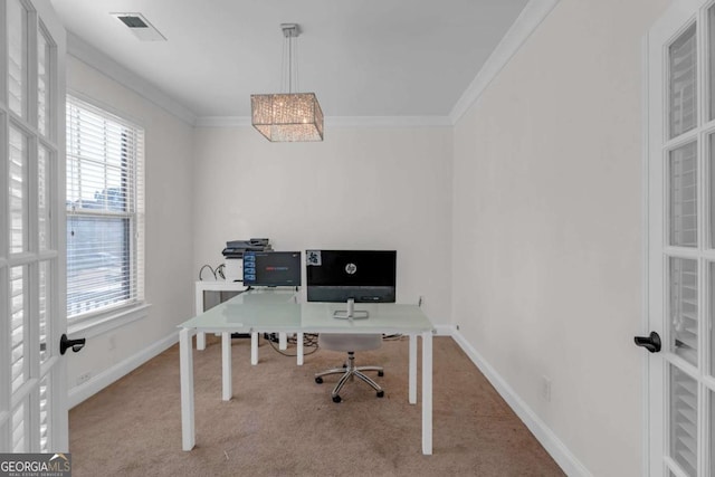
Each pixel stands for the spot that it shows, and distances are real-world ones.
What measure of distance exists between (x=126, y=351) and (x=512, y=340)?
3234mm

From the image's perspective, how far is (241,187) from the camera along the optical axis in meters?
4.20

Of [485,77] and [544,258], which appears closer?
[544,258]

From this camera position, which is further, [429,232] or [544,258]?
[429,232]

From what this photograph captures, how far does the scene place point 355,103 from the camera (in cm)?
371

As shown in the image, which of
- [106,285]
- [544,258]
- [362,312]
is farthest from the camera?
[106,285]

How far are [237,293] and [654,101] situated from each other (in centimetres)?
406

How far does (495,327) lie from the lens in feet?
9.10

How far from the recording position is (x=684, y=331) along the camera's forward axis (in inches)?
42.0

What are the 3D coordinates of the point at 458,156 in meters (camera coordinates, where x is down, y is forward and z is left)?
(-0.93, 3.90, -1.15)

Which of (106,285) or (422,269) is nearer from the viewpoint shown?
(106,285)

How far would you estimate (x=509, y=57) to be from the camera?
2.49 m

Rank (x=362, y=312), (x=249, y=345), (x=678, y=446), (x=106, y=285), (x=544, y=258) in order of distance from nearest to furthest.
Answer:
1. (x=678, y=446)
2. (x=544, y=258)
3. (x=362, y=312)
4. (x=106, y=285)
5. (x=249, y=345)

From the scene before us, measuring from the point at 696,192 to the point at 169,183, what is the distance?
4.09m

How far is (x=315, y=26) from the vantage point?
2.30m

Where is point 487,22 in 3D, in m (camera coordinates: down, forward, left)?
(-1.44, 2.28, -0.87)

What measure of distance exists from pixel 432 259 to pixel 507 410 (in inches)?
78.4

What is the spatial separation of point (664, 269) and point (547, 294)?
887 mm

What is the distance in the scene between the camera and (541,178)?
2.08 m

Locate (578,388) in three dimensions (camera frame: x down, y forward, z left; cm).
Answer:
(75, 171, -110)

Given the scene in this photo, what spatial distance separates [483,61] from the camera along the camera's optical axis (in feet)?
9.27

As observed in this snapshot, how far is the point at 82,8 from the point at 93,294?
2019 mm

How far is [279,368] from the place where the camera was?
126 inches
